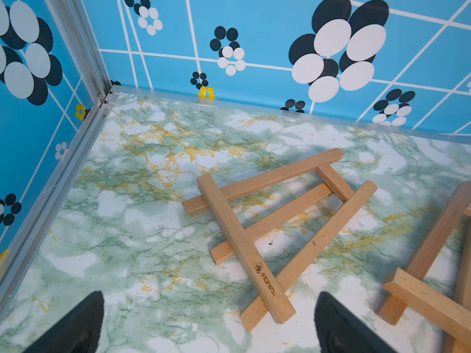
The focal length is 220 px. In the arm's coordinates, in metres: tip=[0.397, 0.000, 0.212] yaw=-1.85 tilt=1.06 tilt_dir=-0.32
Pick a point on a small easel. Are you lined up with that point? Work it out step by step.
Small easel: pixel (272, 302)
Where the gripper would land, going straight down: (193, 323)
Offset right in the image: about 0.087 m
Offset up in the image: about 0.018 m
Image right, in the arm's axes = (cos(yaw), sin(yaw)) = (cos(-1.85), sin(-1.85)) = (-0.276, -0.961)
Image up, in the arm's axes = (-sin(yaw), cos(yaw)) = (0.961, -0.276)
Move = offset right * image right + offset up * image up = 0.087 * (-0.276, -0.961) + 0.018 * (0.961, -0.276) = (-0.007, -0.089) m
New position = tip + move = (0.397, 0.000) + (-0.007, -0.089) = (0.390, -0.089) m
Distance to move = sqrt((-0.007)^2 + (-0.089)^2) = 0.089 m
Lined up (within 0.02 m)? 0.089 >= 0.02, so no
